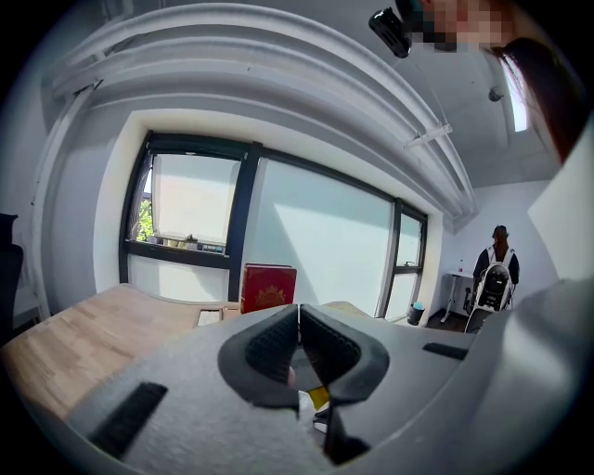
> Work out how far point (426, 265) is from the camera's viewpoint.
About 1645 mm.
> What depth does the camera see the red case at?
About 431 mm.
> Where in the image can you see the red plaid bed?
This photo doesn't show any red plaid bed.
